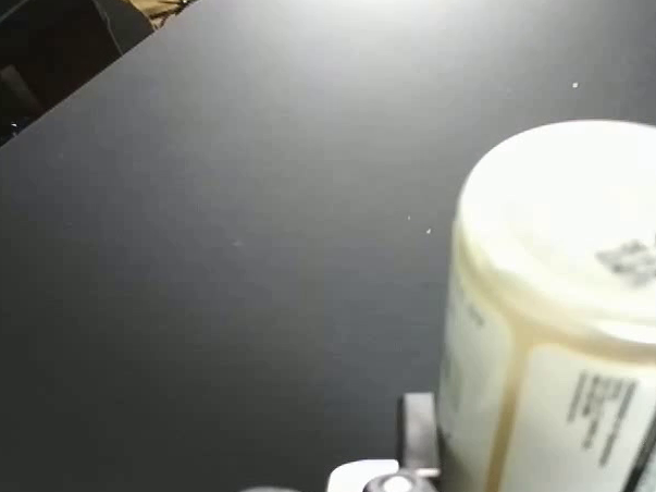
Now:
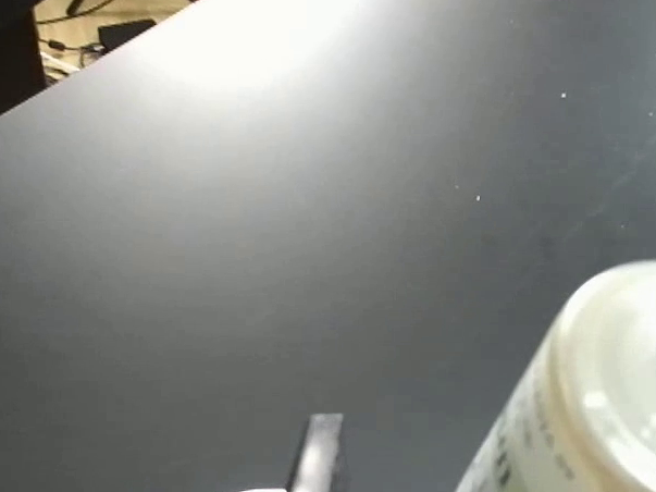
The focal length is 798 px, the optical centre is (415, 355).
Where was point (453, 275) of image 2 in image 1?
[377, 327]
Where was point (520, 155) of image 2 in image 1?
hidden
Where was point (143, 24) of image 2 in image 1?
out of view
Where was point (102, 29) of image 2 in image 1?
out of view
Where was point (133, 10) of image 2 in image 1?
out of view
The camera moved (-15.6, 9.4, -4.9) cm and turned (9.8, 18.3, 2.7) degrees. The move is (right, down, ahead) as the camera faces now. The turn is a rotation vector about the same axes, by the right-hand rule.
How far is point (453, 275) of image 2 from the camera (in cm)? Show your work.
Match in image 1: (377, 327)
Lens distortion: small
Corrected for the turn = (377, 327) rotated by (-9.8, -18.3, -2.7) degrees = (108, 477)
Parallax in x = 108 - 453 = -345 px
Pixels from centre = 108 - 415 = -307 px
Depth = (focal length * move right - pixels from centre * move ahead) / parallax = (798 * (-15.6) - (-307) * (-4.9)) / (-345) = (-12448.8 - 1504.3) / (-345) = -13953.1 / (-345) = 40.4 cm
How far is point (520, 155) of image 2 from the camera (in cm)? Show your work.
Match in image 1: hidden, so can't triangulate
Depth by eye: about 46.9 cm
